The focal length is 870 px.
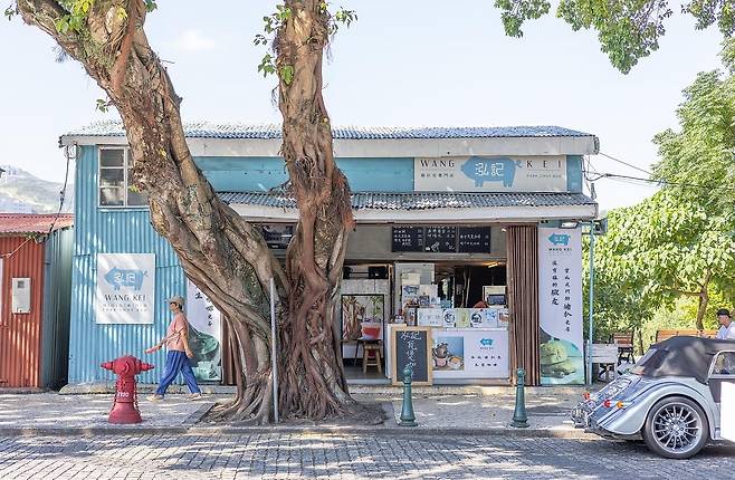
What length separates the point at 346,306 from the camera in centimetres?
1861

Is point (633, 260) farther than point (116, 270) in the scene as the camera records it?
Yes

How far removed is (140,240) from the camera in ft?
53.0

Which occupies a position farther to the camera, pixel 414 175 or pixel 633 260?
pixel 633 260

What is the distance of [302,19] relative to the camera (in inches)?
444

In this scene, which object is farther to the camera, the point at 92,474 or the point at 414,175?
the point at 414,175

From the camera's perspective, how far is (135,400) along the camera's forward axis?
41.1 feet

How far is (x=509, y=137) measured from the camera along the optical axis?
16047 mm

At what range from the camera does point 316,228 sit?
493 inches

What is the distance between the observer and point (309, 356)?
12.8 metres

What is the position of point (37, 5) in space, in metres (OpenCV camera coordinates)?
(-4.12, -2.94, 10.92)

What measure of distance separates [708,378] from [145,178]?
292 inches

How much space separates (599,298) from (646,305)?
14.4 ft

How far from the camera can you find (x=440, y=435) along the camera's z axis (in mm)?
11961

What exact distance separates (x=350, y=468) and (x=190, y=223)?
420 cm

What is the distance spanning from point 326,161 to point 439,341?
18.5 ft

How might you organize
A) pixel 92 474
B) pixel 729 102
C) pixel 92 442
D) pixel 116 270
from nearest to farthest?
pixel 92 474 < pixel 92 442 < pixel 116 270 < pixel 729 102

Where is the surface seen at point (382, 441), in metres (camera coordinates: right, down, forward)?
(0.20, 2.63, 11.39)

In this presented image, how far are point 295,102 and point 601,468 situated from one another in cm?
599

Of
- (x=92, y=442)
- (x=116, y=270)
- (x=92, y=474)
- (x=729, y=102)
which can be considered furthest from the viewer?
(x=729, y=102)

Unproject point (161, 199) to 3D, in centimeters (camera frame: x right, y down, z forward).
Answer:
(-271, -54, 1148)

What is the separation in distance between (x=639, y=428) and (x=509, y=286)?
6.39 metres

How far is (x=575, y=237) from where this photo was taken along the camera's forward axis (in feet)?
53.3
